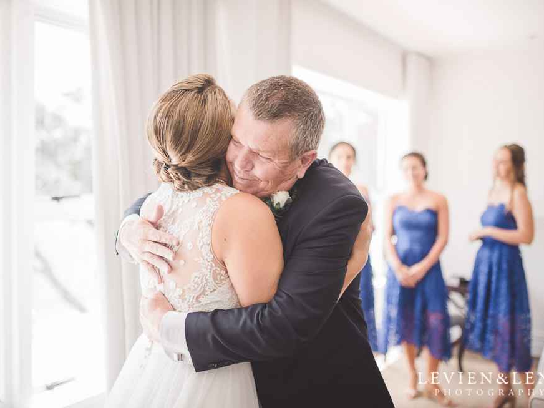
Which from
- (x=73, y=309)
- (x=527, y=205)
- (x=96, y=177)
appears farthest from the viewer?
(x=527, y=205)

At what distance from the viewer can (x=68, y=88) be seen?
7.17 feet

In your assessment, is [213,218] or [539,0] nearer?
[213,218]

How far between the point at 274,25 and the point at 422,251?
2060mm

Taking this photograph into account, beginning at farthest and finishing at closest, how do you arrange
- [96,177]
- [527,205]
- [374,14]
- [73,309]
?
[374,14] > [527,205] > [73,309] > [96,177]

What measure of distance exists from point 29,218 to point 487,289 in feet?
10.3

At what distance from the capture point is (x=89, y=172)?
2286 millimetres

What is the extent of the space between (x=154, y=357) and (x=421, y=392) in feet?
9.40

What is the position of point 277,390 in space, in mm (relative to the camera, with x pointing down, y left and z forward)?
(521, -15, 1107)

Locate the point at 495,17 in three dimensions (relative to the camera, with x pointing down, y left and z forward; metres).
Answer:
(-1.75, -2.09, 3.71)

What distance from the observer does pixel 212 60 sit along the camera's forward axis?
2500 millimetres

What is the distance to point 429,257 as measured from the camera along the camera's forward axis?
3123 millimetres

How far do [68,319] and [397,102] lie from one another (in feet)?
13.9

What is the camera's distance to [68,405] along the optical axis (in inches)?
79.5

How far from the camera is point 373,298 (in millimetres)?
3136

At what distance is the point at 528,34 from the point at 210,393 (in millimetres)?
4813

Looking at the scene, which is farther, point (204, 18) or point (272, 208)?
point (204, 18)

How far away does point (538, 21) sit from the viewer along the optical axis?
12.4 ft

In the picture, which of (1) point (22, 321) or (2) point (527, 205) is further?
(2) point (527, 205)

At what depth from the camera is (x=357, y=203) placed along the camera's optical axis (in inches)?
39.6

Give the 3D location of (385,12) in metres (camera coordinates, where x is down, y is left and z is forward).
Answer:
(-1.73, -1.03, 3.59)

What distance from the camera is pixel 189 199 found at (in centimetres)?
106

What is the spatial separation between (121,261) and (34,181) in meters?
0.60
